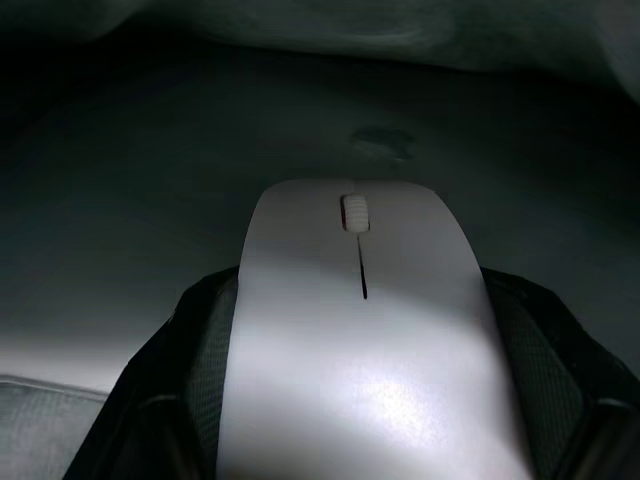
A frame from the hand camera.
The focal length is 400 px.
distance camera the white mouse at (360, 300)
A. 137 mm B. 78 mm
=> B
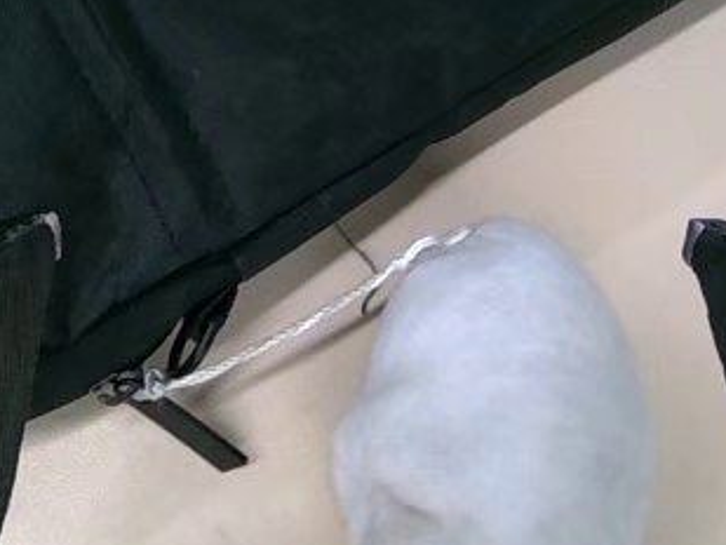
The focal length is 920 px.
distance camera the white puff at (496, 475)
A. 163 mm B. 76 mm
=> A
